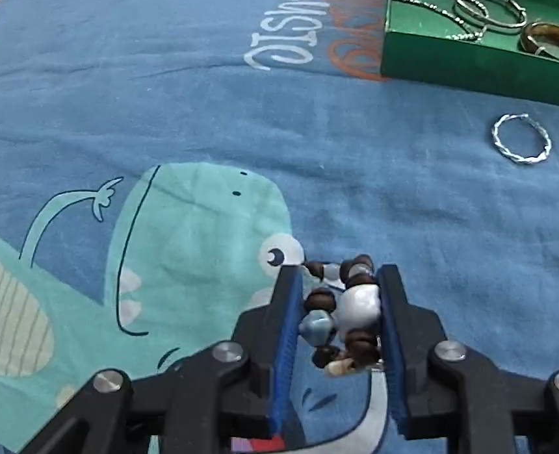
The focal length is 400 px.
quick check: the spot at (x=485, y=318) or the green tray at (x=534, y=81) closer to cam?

The nearer to the camera, of the spot at (x=485, y=318) and the green tray at (x=534, y=81), is the spot at (x=485, y=318).

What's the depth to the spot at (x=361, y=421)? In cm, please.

Along the camera's viewing axis, the spot at (x=361, y=421) is 14.7 centimetres out.

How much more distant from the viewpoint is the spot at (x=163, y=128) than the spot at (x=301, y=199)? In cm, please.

Along the optical axis, the spot at (x=163, y=128) is offset behind the spot at (x=301, y=199) by 3.6 centimetres.

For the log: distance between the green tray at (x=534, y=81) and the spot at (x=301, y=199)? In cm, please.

The 3D distance between the green tray at (x=534, y=81) and the spot at (x=301, y=199) comes to 16.9 centimetres.

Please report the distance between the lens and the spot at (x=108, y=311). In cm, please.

Measured from the camera, the spot at (x=108, y=311) is 18.3 centimetres away.

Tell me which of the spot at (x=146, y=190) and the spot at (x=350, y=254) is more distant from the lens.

Seen from the camera, of the spot at (x=146, y=190) and the spot at (x=350, y=254) the further one is the spot at (x=146, y=190).

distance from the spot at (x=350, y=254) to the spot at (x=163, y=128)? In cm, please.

The vector from the spot at (x=350, y=254) to the spot at (x=163, y=128) has a length of 13.9 centimetres.

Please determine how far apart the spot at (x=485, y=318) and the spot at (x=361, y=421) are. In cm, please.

Between the spot at (x=485, y=318) and the spot at (x=361, y=421), the distance is 7.1 centimetres.

